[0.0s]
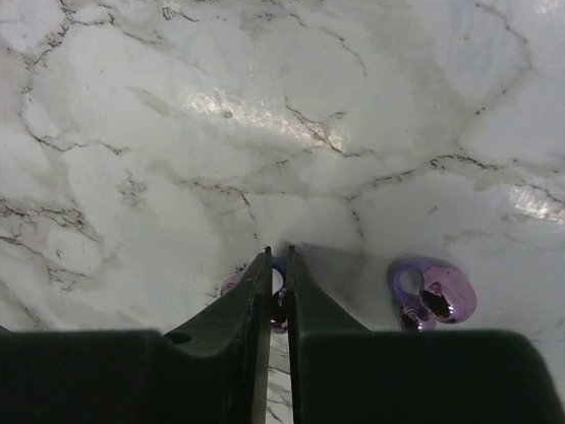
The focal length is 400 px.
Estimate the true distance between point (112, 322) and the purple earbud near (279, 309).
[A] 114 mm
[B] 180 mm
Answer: A
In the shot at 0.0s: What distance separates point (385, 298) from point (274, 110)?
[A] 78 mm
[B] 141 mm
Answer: A
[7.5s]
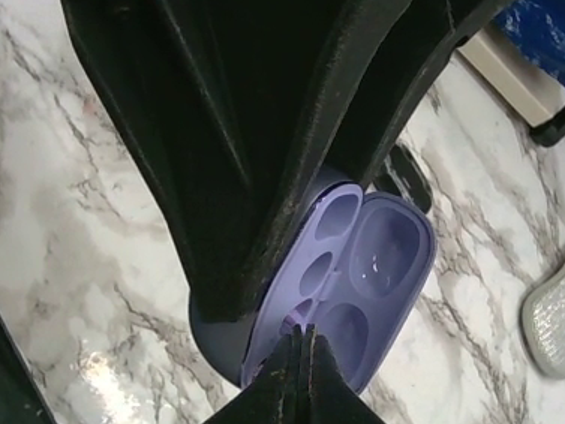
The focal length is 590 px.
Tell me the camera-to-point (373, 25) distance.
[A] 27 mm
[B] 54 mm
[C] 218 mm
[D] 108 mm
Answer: D
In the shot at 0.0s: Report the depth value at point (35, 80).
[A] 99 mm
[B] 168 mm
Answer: B
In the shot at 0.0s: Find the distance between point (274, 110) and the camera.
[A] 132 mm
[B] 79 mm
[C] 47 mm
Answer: A
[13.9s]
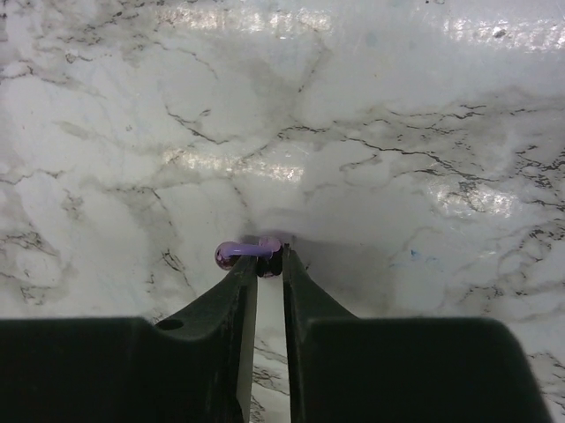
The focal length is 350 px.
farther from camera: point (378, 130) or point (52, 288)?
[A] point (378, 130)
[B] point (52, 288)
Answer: B
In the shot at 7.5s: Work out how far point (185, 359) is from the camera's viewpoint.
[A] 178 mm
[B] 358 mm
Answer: B
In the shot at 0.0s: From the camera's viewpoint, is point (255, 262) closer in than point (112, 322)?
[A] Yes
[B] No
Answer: A
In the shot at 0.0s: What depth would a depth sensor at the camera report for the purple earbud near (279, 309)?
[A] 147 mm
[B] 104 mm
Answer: A
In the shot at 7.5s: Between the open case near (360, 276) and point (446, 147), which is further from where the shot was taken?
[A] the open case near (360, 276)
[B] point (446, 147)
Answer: B
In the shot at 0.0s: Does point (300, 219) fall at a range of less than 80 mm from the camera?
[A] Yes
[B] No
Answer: B
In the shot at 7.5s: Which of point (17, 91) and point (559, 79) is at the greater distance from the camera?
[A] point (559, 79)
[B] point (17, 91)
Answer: A
